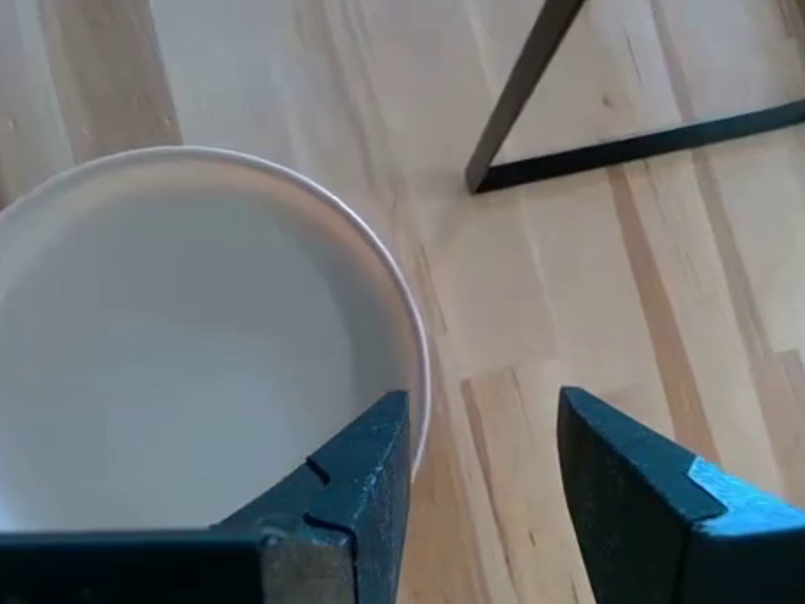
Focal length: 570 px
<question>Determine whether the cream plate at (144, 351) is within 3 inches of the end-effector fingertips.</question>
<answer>no</answer>
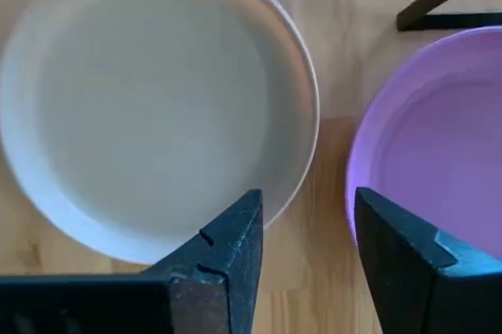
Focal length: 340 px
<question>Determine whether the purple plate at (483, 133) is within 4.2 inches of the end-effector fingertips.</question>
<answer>no</answer>
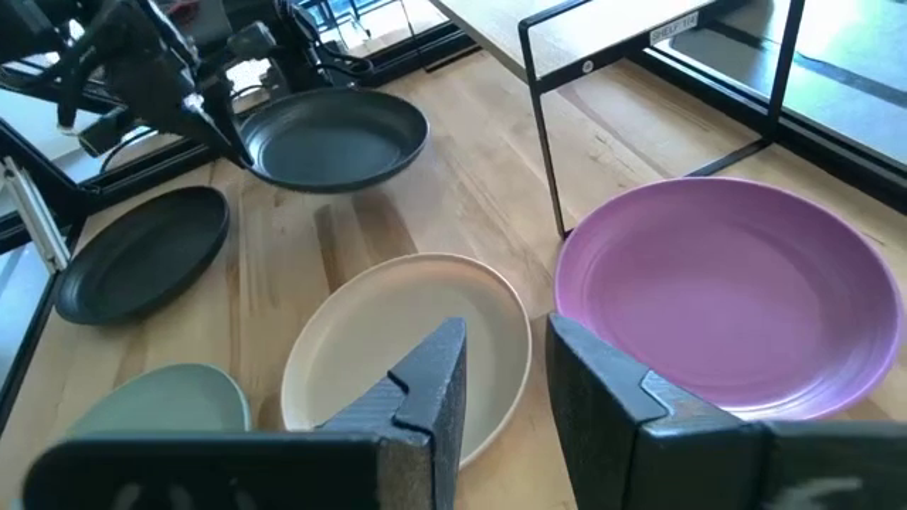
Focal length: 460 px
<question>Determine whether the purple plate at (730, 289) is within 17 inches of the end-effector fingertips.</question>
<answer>yes</answer>
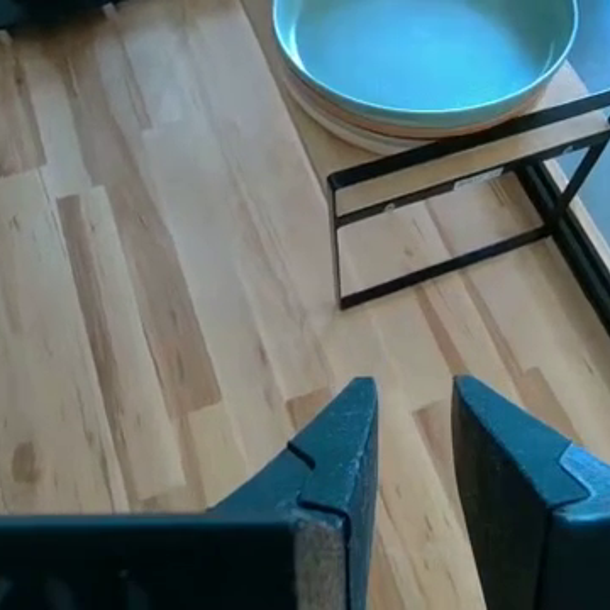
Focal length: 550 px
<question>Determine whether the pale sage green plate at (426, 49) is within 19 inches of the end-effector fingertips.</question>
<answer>yes</answer>
